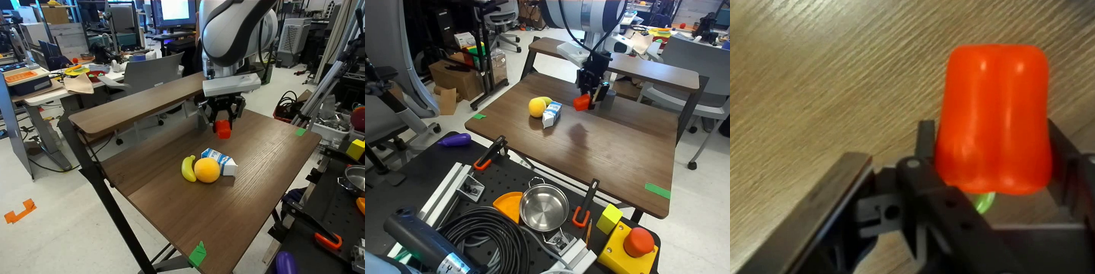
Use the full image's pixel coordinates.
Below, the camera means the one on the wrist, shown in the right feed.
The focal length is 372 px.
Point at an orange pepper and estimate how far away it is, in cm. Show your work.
Location: (995, 119)
Edges: (993, 44), (993, 193)
Size in the image = 193 − 44 = 149 px
Actual size ≈ 5.9 cm
Depth = focal length × actual size ÷ size in the image = 372 × 5.9 ÷ 149 = 14.7 cm
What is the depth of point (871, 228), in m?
0.12
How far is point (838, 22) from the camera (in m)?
0.23
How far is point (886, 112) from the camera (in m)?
0.25
